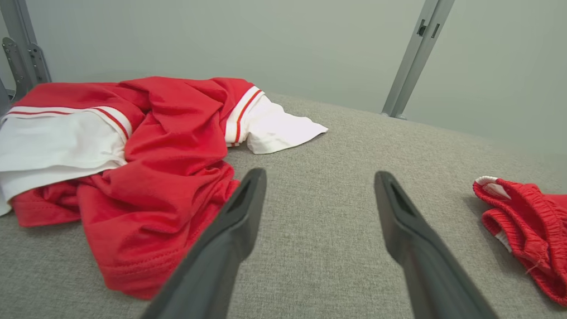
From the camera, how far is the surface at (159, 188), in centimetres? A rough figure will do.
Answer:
I'd estimate 17 cm.
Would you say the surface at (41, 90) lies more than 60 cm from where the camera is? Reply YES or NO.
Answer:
NO
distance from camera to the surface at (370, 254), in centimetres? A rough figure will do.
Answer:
21 cm.
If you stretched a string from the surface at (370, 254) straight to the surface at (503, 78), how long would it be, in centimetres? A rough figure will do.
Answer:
I'd say 76 cm.
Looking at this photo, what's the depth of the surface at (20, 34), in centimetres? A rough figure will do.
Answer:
About 69 cm from the camera.
